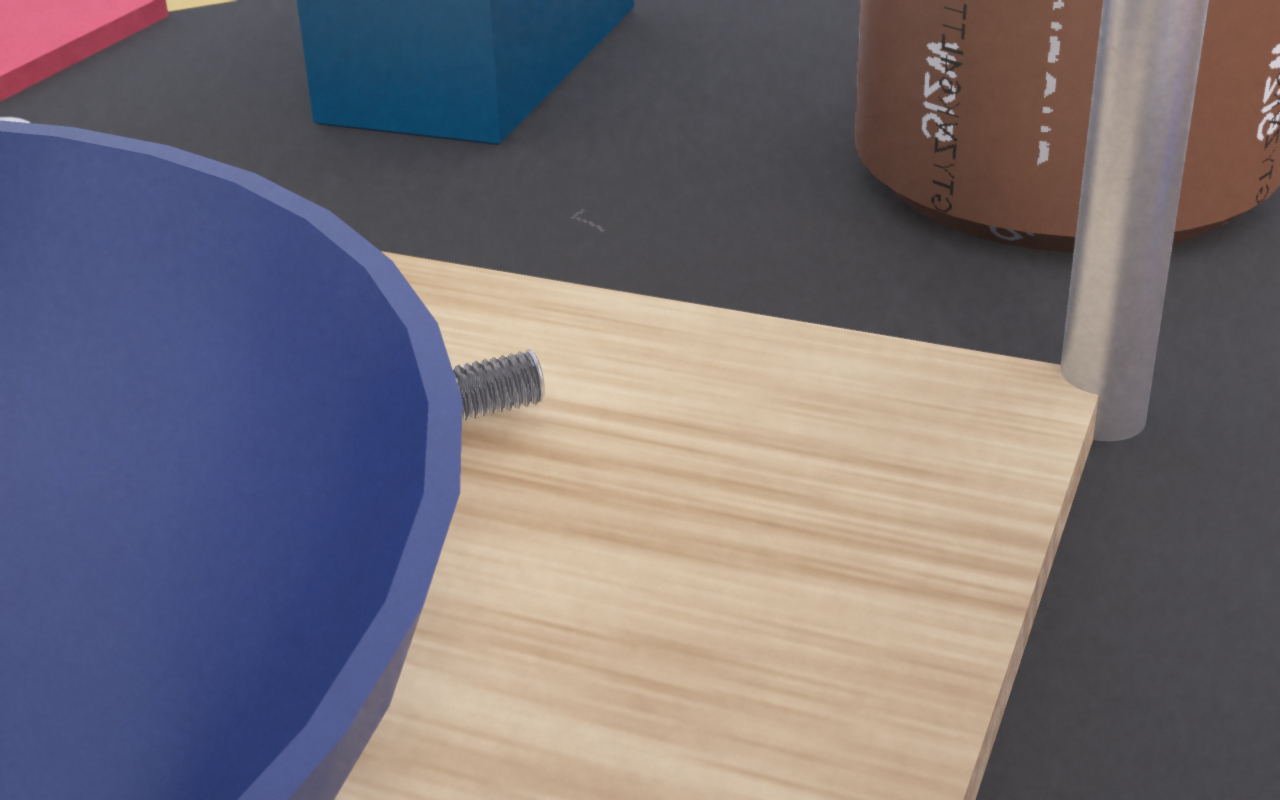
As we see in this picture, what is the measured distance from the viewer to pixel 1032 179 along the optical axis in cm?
28.9

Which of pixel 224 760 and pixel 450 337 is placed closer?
pixel 224 760

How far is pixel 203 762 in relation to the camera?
17.1 cm

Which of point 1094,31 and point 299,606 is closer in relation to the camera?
point 299,606

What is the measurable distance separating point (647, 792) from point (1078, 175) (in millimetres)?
148

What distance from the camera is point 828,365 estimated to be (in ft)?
0.84

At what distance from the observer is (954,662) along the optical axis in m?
0.20

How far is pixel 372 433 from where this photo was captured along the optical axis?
6.79 inches

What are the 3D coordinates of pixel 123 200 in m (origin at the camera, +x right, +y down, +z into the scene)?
(-0.061, -0.024, 0.206)

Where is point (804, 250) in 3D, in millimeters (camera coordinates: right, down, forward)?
(29, -26, 304)

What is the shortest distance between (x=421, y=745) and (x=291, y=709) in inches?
1.20

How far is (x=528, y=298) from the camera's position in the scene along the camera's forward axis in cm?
27.6

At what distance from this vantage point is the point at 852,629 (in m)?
0.20

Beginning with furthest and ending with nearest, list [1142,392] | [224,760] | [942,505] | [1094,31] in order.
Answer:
[1094,31] → [1142,392] → [942,505] → [224,760]

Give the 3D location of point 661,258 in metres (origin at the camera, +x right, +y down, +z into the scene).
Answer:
(0.004, -0.025, 0.303)

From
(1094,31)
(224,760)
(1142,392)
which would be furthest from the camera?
(1094,31)

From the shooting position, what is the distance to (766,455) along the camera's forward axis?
0.776ft

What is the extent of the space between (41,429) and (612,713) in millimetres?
77

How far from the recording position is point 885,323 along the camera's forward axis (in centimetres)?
28.2

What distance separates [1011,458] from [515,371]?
2.68 inches

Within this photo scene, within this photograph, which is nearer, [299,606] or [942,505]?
[299,606]

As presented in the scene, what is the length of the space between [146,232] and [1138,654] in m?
0.13

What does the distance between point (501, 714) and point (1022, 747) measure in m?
0.06
